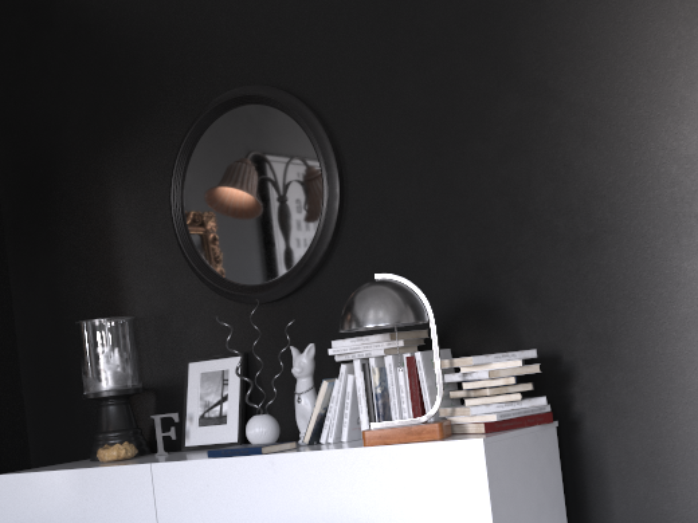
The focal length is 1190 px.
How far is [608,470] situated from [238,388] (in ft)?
5.59

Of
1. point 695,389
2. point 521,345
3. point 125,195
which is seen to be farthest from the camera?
point 125,195

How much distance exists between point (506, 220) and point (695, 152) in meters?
0.76

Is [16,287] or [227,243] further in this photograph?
[16,287]

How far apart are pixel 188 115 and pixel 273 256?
0.80 m

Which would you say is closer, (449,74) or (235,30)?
(449,74)

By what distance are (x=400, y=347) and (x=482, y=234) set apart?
1.78 feet

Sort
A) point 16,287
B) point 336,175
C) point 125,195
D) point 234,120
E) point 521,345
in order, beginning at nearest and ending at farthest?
point 521,345 < point 336,175 < point 234,120 < point 125,195 < point 16,287

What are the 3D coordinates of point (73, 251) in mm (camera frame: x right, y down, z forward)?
(-1309, -42, 5807)

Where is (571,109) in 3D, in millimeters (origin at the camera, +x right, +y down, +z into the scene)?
(808, -553, 4336)

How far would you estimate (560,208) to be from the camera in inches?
171

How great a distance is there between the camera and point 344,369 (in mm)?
4470

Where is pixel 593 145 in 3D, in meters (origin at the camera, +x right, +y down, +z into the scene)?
(0.88, -0.42, 4.28)

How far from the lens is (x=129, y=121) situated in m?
5.60

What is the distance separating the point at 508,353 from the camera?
4.15m

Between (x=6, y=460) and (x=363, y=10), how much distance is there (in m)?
2.80

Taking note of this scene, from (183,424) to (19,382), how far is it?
1159 mm

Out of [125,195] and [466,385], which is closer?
[466,385]

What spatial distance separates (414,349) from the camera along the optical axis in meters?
4.48

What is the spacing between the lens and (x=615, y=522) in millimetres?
4206

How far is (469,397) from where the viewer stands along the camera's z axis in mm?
4174

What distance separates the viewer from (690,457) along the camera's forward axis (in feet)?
13.3

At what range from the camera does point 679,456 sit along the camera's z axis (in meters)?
4.07
